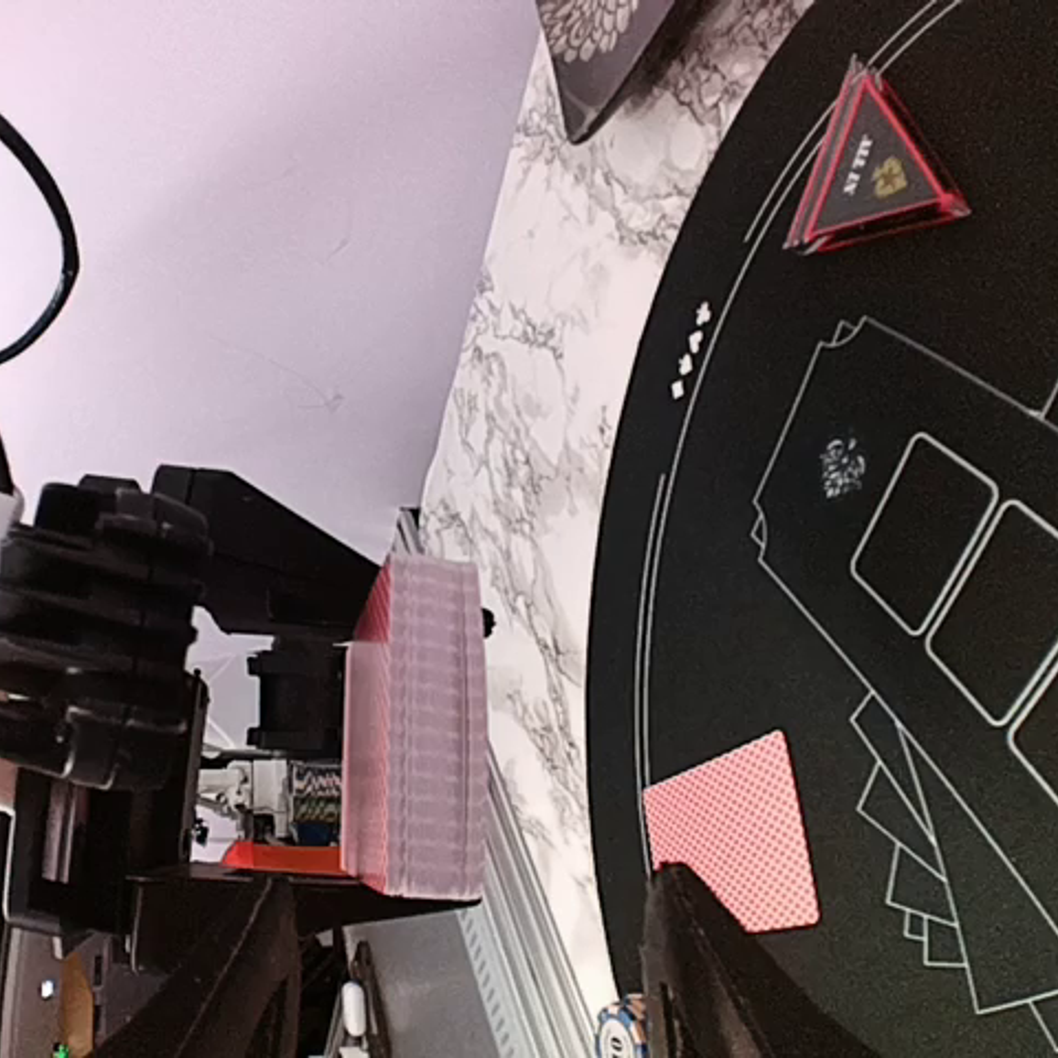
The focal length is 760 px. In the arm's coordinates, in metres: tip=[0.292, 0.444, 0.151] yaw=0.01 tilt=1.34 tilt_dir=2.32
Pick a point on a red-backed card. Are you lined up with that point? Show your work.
Red-backed card: at (726, 816)
Spot straight below the gripper: (1016, 806)
Error right in the picture ≈ -0.116 m
Error up in the picture ≈ 0.002 m
Picture right, in the arm's axes = (cos(yaw), sin(yaw)) = (cos(0.01), sin(0.01)) = (1.000, 0.010)
Picture up, in the arm's axes = (-sin(yaw), cos(yaw)) = (-0.010, 1.000)
Move = error right × picture right + error up × picture up = -0.116 × (1.000, 0.010) + 0.002 × (-0.010, 1.000) = (-0.116, 0.001) m
New position = tip + move = (0.292, 0.444) + (-0.116, 0.001) = (0.176, 0.445) m
Length of the move = √((-0.116)² + 0.001²) = 0.116 m
Lined up (within 0.02 m)? 0.116 ≥ 0.02, so no
